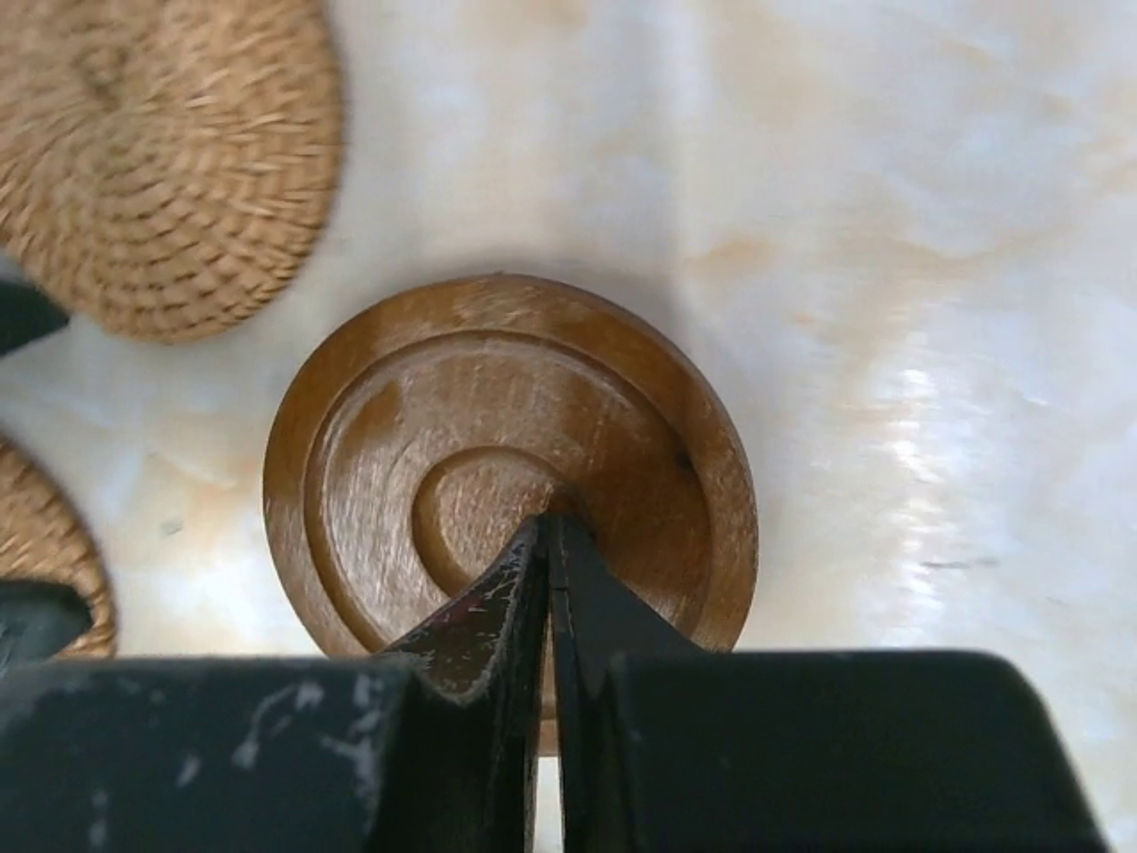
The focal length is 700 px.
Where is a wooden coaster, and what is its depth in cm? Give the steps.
Location: (475, 400)
Edges: (264, 467), (744, 460)
Size in pixels = sqrt((744 - 264)^2 + (467 - 460)^2) = 480 px
Physical size ≈ 10.2 cm
Depth = focal length * physical size / size in pixels = 700 * 10.2 / 480 = 14.9 cm
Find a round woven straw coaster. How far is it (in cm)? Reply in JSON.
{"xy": [171, 128], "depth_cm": 14.3}
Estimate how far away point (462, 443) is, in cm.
14.3
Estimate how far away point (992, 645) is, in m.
0.14
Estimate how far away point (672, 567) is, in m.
0.14
